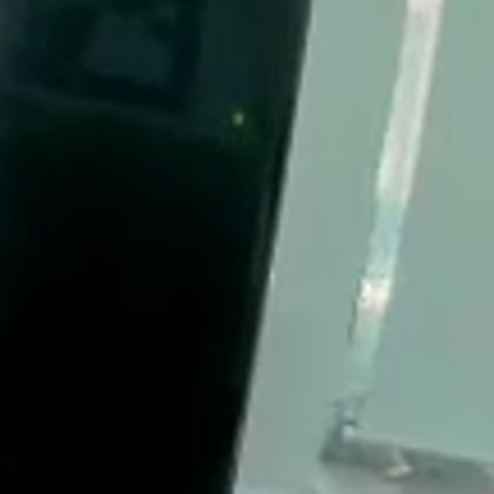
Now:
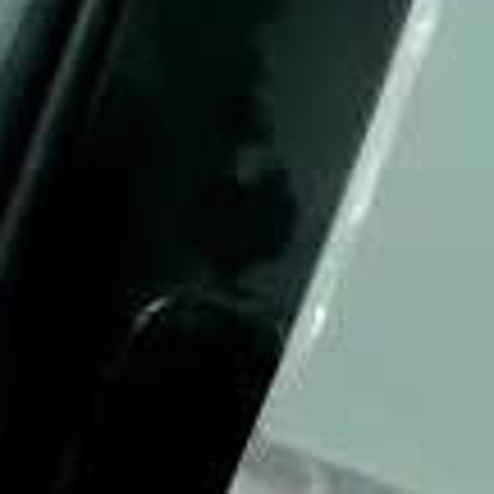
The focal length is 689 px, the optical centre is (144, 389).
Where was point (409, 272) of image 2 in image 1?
[457, 251]
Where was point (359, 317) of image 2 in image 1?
[415, 304]
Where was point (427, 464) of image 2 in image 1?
out of view
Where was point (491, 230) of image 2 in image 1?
out of view
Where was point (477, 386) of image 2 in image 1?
out of view
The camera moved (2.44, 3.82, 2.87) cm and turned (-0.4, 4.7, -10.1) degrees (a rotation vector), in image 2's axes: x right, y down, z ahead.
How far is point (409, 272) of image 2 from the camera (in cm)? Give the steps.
In image 1: (457, 251)
Lens distortion: too large to triangulate
Estimated depth ≈ 97.6 cm
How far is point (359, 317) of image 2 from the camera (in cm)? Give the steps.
In image 1: (415, 304)
Lens distortion: too large to triangulate
Estimated depth ≈ 100.5 cm
